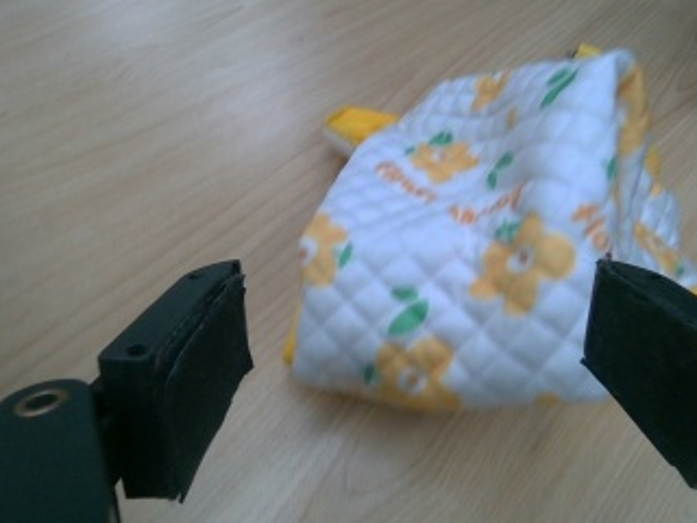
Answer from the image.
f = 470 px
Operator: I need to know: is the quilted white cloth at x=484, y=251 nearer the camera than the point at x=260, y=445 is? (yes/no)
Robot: Yes.
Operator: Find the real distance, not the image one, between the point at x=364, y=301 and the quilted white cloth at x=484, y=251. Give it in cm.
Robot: 4.0 cm.
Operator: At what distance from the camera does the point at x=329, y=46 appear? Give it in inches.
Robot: 12.4 in.
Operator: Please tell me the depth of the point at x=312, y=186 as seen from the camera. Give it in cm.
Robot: 24.3 cm.
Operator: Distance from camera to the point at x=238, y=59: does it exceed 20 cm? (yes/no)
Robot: Yes.
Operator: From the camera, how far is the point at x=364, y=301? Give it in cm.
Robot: 14.7 cm.
